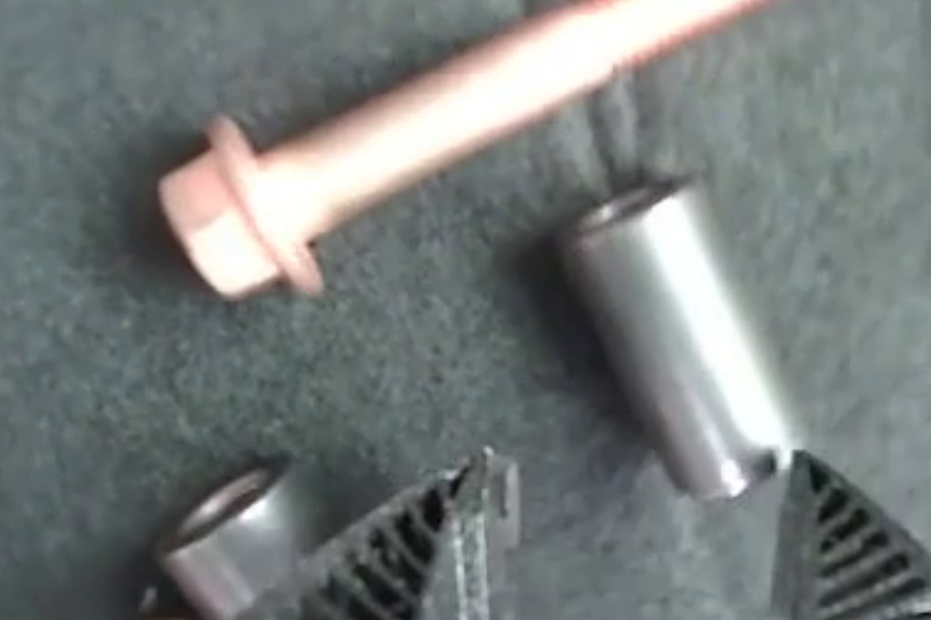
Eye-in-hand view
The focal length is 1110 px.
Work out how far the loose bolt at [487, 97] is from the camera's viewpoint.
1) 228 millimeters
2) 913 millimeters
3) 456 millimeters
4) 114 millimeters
4)
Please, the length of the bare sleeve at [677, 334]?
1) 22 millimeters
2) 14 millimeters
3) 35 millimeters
3)
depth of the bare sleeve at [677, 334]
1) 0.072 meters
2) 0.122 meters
2)
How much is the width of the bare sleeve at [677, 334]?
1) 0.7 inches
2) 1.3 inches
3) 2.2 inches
1)
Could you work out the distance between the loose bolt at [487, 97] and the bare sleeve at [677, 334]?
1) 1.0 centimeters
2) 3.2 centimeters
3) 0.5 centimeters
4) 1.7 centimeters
2)
